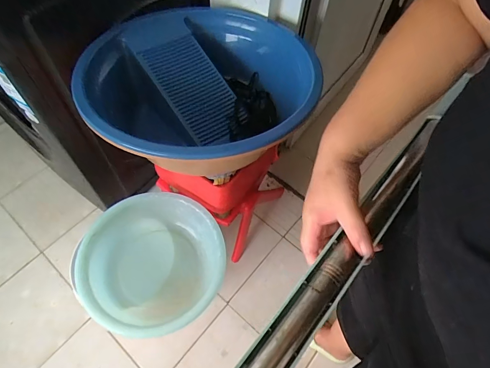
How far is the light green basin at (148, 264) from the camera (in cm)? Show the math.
Endpoints: (71, 264), (226, 264)
True size ≈ 37.5 cm
Size in pixels = 226 - 71 = 155 px
Focal length ≈ 320 px
Distance = focal length · true size / size in pixels = 320 · 37.5 / 155 = 77.4 cm
